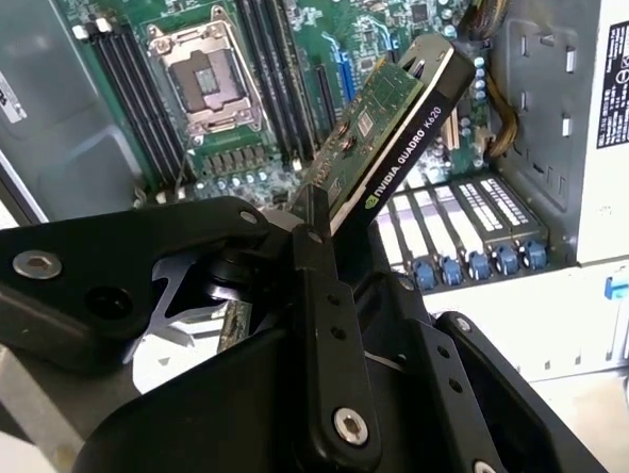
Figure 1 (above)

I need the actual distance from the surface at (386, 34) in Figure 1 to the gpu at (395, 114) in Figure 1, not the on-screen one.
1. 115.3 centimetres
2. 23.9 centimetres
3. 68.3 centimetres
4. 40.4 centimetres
2

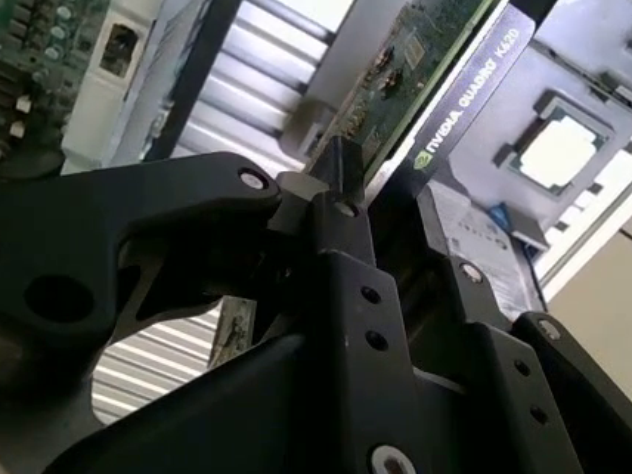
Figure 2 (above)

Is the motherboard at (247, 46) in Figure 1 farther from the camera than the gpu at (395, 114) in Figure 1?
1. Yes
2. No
1

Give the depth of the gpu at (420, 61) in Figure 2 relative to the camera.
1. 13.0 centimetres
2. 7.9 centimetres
1

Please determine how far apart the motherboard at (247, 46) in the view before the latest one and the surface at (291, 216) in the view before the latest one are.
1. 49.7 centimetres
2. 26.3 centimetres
2

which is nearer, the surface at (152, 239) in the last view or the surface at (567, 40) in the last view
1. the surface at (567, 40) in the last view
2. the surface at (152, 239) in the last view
2

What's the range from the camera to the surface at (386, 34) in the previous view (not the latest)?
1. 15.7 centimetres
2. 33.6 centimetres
2

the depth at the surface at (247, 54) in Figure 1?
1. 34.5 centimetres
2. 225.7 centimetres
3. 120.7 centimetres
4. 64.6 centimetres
1

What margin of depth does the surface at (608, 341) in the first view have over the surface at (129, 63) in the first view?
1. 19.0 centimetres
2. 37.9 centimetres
1

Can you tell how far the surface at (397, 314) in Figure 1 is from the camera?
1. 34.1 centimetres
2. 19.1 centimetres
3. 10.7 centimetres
3

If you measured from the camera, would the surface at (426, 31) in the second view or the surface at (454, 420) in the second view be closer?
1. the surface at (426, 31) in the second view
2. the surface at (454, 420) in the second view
2

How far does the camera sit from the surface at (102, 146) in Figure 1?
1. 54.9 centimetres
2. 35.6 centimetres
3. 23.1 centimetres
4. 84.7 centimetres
2

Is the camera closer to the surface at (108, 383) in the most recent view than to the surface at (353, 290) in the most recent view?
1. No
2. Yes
1

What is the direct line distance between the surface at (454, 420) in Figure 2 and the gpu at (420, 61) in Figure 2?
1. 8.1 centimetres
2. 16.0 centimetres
1

